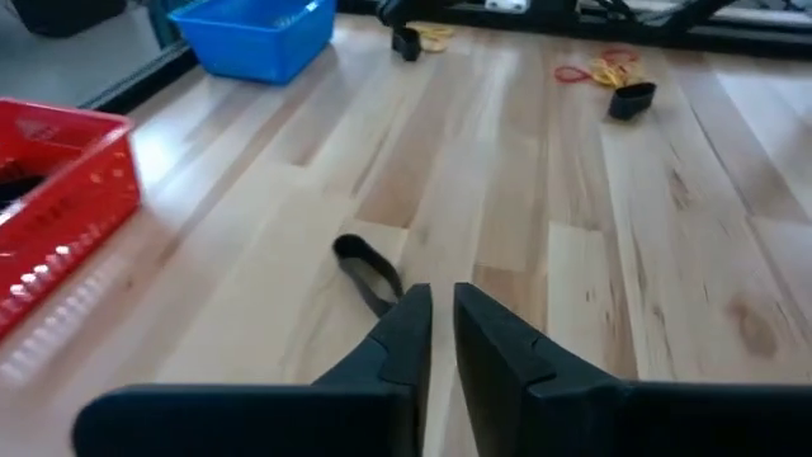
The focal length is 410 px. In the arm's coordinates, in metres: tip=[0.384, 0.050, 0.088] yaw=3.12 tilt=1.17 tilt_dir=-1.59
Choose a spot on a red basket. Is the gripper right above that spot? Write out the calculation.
Red basket: at (64, 145)
Where the gripper would land: (431, 442)
Gap right in the image ≈ -0.238 m
Gap up in the image ≈ 0.167 m
Image right, in the arm's axes = (cos(yaw), sin(yaw)) = (cos(3.12), sin(3.12)) = (-1.000, 0.022)
Image up, in the arm's axes = (-sin(yaw), cos(yaw)) = (-0.022, -1.000)
Move = gap right · image right + gap up · image up = -0.238 · (-1.000, 0.022) + 0.167 · (-0.022, -1.000) = (0.234, -0.172) m
Target = tip + move = (0.384, 0.050) + (0.234, -0.172) = (0.618, -0.122) m
Length of the move = √(0.234² + (-0.172)²) = 0.290 m
Lined up (within 0.02 m)? 0.290 ≥ 0.02, so no
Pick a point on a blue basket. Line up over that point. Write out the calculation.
Blue basket: at (258, 38)
Where the gripper would land: (431, 442)
Gap right in the image ≈ -0.145 m
Gap up in the image ≈ 0.315 m
Image right, in the arm's axes = (cos(yaw), sin(yaw)) = (cos(3.12), sin(3.12)) = (-1.000, 0.022)
Image up, in the arm's axes = (-sin(yaw), cos(yaw)) = (-0.022, -1.000)
Move = gap right · image right + gap up · image up = -0.145 · (-1.000, 0.022) + 0.315 · (-0.022, -1.000) = (0.138, -0.318) m
Target = tip + move = (0.384, 0.050) + (0.138, -0.318) = (0.522, -0.268) m
Length of the move = √(0.138² + (-0.318)²) = 0.347 m
Already lined up (within 0.02 m)? 0.347 ≥ 0.02, so no
